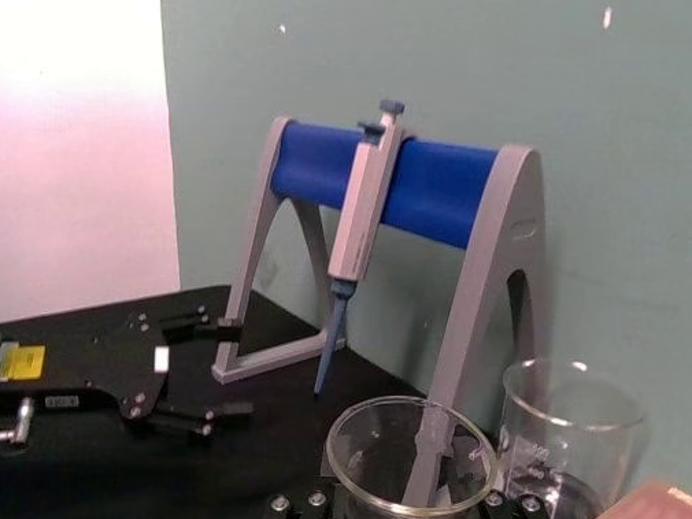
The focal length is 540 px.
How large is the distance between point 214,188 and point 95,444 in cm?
54.0

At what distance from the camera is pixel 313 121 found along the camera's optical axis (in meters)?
0.669

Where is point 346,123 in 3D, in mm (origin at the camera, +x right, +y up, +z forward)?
(1, 153, 620)

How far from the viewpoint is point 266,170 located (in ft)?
1.794

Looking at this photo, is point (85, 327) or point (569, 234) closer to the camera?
point (569, 234)

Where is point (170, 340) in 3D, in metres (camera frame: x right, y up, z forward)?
(-0.122, -0.057, 0.382)

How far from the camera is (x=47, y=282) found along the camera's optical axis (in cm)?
99.1

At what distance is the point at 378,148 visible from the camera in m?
0.400

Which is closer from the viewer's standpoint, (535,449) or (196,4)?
(535,449)

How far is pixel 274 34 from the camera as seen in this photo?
2.336 ft

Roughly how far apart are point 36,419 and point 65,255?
56.6 centimetres

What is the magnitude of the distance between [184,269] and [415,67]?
2.378ft

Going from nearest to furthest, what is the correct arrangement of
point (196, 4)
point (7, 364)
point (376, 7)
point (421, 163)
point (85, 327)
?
1. point (7, 364)
2. point (421, 163)
3. point (376, 7)
4. point (85, 327)
5. point (196, 4)

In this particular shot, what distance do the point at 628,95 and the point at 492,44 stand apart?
0.421 ft

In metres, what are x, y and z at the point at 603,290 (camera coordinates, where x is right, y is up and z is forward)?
(0.195, -0.024, 0.396)

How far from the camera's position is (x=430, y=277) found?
1.788 feet

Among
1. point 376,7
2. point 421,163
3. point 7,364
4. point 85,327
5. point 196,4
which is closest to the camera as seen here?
point 7,364

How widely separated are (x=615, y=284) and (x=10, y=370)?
1.326 feet

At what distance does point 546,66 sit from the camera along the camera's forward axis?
41.1 cm

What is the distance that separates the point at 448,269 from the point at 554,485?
235 millimetres

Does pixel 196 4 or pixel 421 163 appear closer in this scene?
pixel 421 163

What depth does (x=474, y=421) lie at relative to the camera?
0.518 metres

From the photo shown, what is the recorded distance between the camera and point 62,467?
435mm
